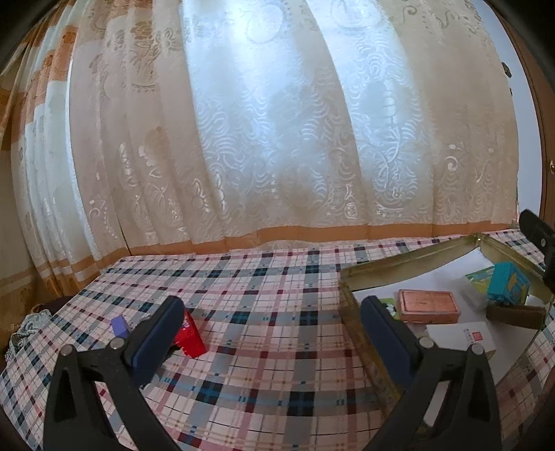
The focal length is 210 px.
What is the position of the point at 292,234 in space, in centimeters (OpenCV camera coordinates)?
(4.2, -0.6, 42.0)

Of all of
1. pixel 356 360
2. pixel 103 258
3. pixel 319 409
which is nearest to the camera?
pixel 319 409

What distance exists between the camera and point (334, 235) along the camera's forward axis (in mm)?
393

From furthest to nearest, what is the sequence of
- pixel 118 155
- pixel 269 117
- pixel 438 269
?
pixel 118 155
pixel 269 117
pixel 438 269

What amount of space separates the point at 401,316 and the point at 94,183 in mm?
681

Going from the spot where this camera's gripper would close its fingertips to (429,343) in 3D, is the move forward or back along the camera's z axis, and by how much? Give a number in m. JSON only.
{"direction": "back", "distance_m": 0.073}

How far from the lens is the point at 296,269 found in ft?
1.115

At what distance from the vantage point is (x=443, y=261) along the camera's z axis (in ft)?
0.790

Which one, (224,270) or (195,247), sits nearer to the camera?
(224,270)

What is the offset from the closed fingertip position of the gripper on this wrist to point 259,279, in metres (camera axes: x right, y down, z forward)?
(-0.018, 0.030, 0.199)

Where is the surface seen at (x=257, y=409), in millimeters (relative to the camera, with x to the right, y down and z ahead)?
(-12, 144, 135)

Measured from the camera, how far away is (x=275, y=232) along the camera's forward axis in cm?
42.6

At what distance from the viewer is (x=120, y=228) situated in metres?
0.473

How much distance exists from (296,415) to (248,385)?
54 millimetres

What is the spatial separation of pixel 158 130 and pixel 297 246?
380 mm

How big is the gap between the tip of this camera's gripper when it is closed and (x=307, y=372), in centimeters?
10.2

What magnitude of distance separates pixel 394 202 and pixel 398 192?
0.019 metres

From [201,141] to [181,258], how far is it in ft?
0.839

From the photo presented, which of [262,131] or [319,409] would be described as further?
[262,131]

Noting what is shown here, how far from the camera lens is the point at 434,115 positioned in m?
0.256

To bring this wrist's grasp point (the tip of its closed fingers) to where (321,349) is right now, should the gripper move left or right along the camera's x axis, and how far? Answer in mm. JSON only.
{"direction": "right", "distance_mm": 50}

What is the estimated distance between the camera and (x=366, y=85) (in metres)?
0.262

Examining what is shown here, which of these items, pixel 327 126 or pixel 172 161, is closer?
pixel 327 126

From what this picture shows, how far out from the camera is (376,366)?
127mm

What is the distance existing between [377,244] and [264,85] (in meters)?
0.365

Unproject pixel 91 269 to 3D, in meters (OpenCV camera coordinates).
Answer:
(-0.622, 0.109, 0.532)

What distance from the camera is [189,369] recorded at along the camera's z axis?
6.99 inches
